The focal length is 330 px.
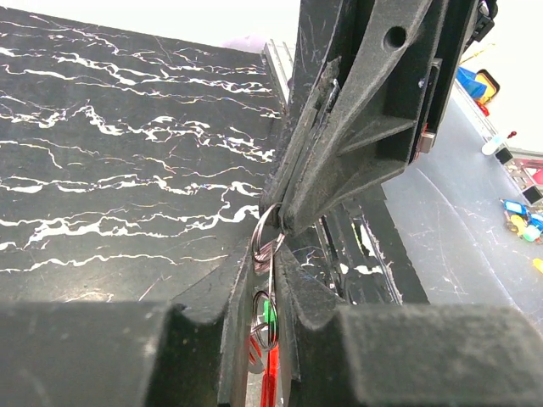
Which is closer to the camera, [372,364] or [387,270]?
[372,364]

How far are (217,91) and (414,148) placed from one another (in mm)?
449

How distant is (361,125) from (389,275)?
35.3cm

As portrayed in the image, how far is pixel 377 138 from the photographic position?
0.14m

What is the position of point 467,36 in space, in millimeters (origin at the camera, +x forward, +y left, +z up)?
(147, -91, 76)

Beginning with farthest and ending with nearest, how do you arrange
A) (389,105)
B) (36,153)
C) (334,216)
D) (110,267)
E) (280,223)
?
1. (334,216)
2. (36,153)
3. (110,267)
4. (389,105)
5. (280,223)

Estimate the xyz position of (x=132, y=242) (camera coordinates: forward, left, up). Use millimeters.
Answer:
(357, 143, -40)

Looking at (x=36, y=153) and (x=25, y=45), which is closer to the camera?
(x=36, y=153)

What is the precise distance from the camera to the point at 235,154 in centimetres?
48.2

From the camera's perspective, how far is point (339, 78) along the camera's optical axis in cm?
14.3

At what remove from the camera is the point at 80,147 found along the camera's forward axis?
1.325 ft

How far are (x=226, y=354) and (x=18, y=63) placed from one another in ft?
1.82

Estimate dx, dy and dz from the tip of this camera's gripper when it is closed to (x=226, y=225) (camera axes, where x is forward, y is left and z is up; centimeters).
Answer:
(26.0, 4.6, -0.5)

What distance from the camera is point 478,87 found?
2.20m

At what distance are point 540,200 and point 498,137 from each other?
0.17m

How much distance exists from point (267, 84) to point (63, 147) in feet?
1.19

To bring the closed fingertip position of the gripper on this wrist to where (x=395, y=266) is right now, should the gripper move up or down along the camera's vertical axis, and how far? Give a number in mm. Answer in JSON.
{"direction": "down", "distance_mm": 65}

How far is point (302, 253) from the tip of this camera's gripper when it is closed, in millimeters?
281

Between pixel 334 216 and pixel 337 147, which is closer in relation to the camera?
pixel 337 147

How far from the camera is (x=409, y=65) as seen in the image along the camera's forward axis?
0.465 feet

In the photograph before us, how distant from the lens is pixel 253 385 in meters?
0.32

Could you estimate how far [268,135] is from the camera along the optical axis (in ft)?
1.74

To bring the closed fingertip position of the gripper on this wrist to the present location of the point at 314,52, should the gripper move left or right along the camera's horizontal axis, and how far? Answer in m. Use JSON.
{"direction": "right", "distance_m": 0.022}

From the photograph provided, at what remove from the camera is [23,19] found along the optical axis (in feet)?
1.64

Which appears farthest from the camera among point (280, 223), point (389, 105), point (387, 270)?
point (387, 270)

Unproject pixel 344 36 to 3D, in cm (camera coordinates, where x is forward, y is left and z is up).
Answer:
(14.0, -3.3, 7.2)

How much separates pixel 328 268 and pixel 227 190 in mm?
165
